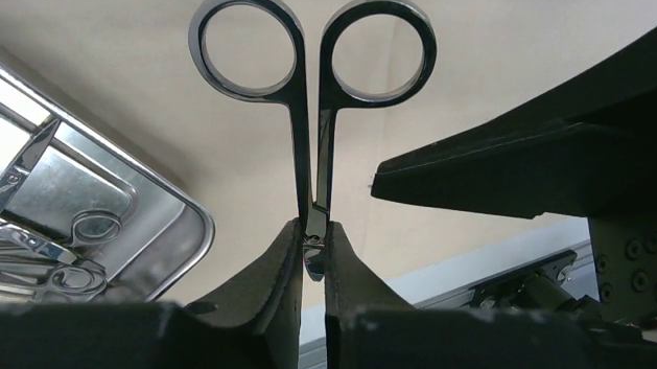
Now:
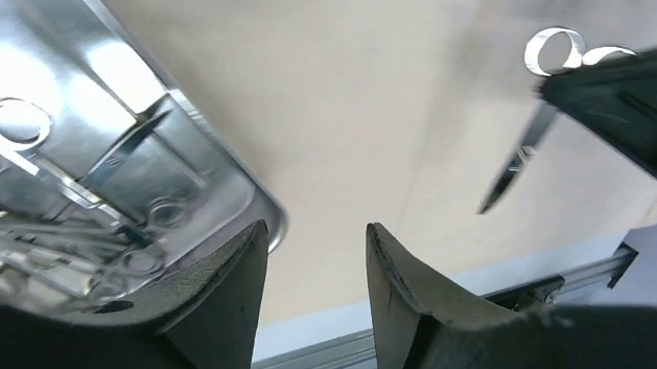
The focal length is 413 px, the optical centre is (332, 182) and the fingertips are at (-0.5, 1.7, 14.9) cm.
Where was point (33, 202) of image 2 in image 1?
out of view
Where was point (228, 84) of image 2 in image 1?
[125, 84]
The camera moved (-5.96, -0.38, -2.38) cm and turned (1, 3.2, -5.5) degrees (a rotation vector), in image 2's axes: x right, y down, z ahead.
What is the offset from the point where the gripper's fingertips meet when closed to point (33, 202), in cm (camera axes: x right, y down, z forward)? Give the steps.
Same point in image 1: out of view, so can't triangulate
Estimated depth: about 23.3 cm
Right of the camera: about -17.1 cm
Down from the camera: about 1.1 cm
Offset = (right, down, depth) - fingertips = (-17.1, 1.1, 23.3) - (-0.5, 1.7, 14.9) = (-16.6, -0.6, 8.4) cm
If I closed now, would that point be between the fingertips? no
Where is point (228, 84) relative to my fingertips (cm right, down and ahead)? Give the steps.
Same point in image 1: (125, 84)
Lens distortion: small
Corrected for the turn = (125, 84) rotated by (-1, -3.2, 5.5) degrees = (107, 68)
Shift in x = 107 - 228 = -121 px
Pixels from centre = 107 - 332 = -225 px
Depth = (focal length * move right - pixels from centre * move ahead) / shift = (413 * (-5.96) - (-225) * (-2.38)) / (-121) = (-2461.48 - 535.5) / (-121) = -2996.98 / (-121) = 24.8 cm
Right of the camera = (x - centre x) * depth / focal length = (228 - 332) * 24.8 / 413 = -6.2 cm
Down from the camera = (y - centre y) * depth / focal length = (84 - 182) * 24.8 / 413 = -5.9 cm
Offset = (right, down, depth) - fingertips = (-6.2, -5.9, 24.8) - (-0.5, 1.7, 14.9) = (-5.7, -7.6, 9.9) cm
If I closed now, would that point be between the fingertips? no
